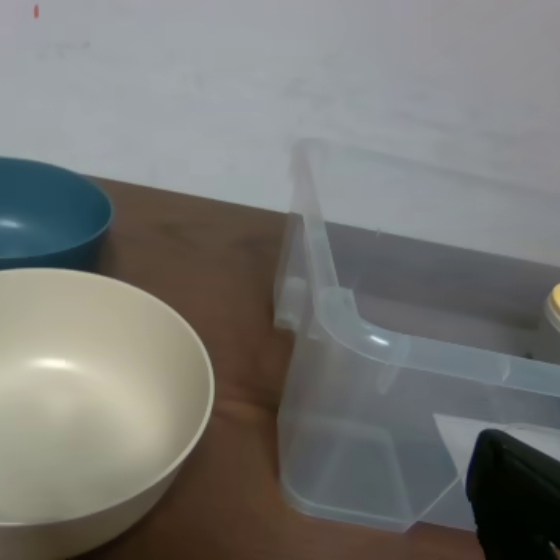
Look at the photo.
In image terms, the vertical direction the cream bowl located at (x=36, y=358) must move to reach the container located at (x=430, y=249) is up.
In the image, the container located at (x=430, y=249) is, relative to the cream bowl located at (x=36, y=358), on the right.
